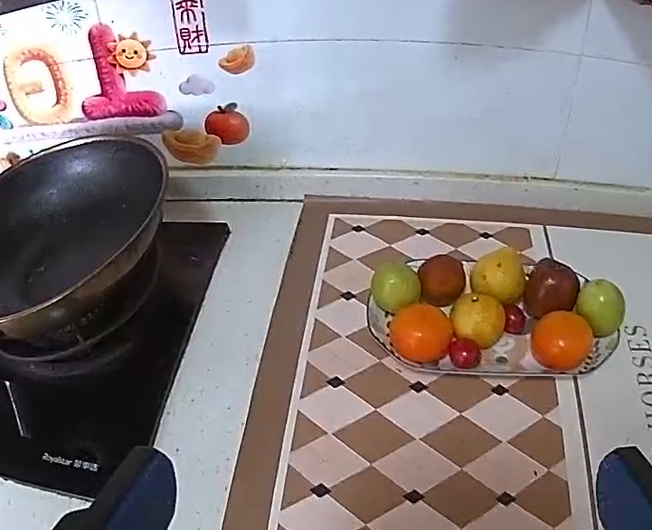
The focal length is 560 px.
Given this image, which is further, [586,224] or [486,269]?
[586,224]

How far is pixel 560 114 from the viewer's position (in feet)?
2.11

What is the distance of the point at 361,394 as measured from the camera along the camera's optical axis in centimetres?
54.2

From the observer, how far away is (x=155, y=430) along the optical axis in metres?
0.52

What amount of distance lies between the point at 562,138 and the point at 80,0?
2.144ft

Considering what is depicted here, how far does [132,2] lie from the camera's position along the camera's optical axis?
607 millimetres

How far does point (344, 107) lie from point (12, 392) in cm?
53.4

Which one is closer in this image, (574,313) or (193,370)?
(574,313)

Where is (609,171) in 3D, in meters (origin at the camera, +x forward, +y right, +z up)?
(0.687, 0.386, 0.134)

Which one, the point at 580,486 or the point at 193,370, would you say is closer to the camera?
the point at 580,486

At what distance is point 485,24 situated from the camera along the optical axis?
0.58 meters

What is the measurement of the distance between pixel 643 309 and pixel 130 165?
0.64m

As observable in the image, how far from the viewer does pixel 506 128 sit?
2.207 ft

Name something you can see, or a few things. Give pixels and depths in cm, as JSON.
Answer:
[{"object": "white plate", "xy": [601, 354], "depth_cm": 52.5}, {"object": "black wok", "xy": [50, 241], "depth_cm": 65.1}, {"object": "stove", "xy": [18, 376], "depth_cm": 57.8}]

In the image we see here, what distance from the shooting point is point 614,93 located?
606 millimetres

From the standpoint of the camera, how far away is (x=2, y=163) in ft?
2.65

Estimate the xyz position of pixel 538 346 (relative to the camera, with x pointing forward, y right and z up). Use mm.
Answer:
(520, 211, -81)

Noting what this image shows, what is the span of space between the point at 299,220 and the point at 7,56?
500 mm
